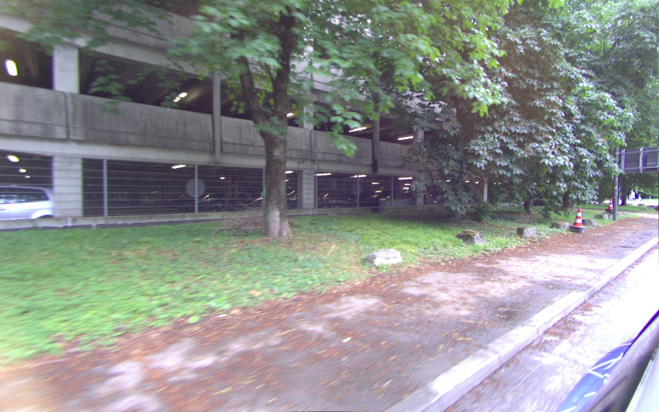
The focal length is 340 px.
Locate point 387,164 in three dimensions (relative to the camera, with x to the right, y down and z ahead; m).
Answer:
(3.12, -1.82, 17.04)

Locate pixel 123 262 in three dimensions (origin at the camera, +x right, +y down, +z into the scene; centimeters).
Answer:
(-322, 92, 544)

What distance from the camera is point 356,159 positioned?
15601mm

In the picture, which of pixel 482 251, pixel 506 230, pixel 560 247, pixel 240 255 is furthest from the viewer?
pixel 506 230

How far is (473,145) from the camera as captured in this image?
943 cm

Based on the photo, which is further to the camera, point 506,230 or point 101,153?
point 506,230

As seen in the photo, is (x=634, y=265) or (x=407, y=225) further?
(x=407, y=225)

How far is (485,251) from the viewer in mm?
8091

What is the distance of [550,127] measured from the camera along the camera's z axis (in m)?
9.41

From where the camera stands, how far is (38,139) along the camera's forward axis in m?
8.65

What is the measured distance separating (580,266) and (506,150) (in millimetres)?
4662

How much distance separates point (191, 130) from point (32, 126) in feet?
12.7

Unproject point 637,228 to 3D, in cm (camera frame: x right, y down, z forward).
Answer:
(1315, 109, 1436)

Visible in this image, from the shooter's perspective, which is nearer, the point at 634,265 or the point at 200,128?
the point at 634,265

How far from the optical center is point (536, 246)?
30.0ft

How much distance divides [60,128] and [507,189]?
46.2 ft

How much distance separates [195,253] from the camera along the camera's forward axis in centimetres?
620

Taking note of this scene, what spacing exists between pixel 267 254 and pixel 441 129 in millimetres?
7384

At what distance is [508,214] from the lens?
17175mm

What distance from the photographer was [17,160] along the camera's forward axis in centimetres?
1157

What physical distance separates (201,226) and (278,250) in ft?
11.2

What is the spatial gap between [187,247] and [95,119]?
5.51 metres

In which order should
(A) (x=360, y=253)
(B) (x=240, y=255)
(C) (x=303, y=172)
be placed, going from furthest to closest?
(C) (x=303, y=172) > (A) (x=360, y=253) > (B) (x=240, y=255)
